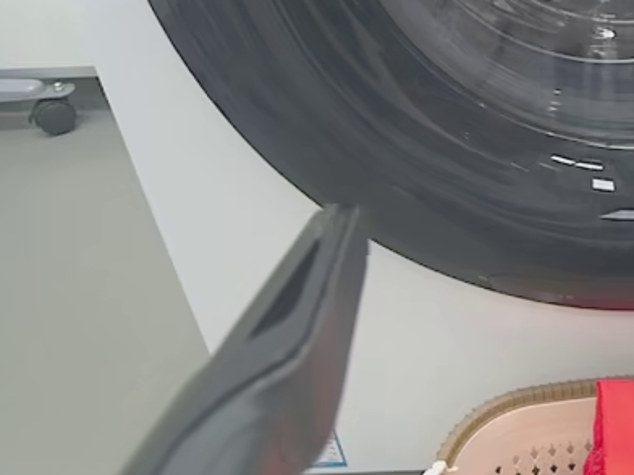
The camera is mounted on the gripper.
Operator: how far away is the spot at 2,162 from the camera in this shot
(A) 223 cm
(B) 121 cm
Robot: B
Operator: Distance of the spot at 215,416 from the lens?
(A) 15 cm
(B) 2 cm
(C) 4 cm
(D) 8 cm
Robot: D
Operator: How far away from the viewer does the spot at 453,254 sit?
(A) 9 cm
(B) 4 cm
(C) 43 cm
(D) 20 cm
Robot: C
